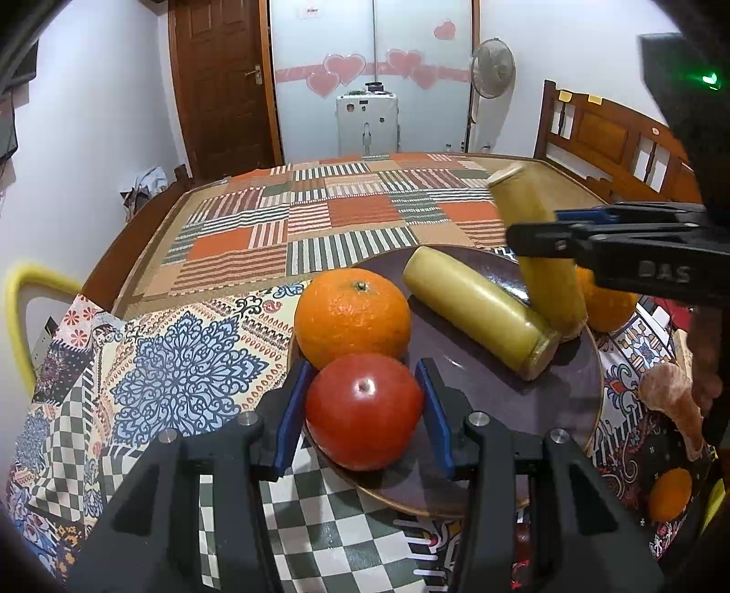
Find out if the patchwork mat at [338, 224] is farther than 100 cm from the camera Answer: nope
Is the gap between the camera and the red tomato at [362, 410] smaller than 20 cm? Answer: yep
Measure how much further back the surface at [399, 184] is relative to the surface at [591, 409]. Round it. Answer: approximately 76 cm
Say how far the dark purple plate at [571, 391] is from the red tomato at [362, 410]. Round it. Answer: approximately 13 cm
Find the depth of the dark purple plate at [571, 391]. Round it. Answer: approximately 13 cm
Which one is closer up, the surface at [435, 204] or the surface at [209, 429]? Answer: the surface at [209, 429]
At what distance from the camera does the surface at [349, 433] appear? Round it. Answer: approximately 8 cm
